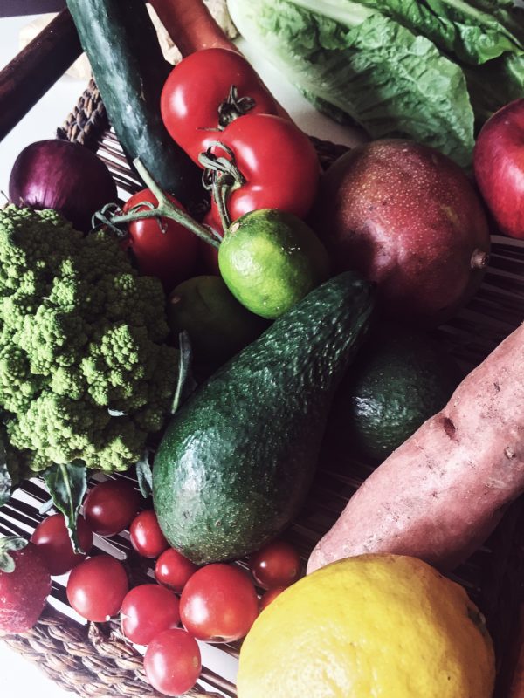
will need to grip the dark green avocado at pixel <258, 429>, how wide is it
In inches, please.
Approx. 2.6 inches

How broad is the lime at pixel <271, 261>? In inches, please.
Approx. 2.0 inches

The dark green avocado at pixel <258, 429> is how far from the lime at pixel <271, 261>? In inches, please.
Approx. 3.1 inches

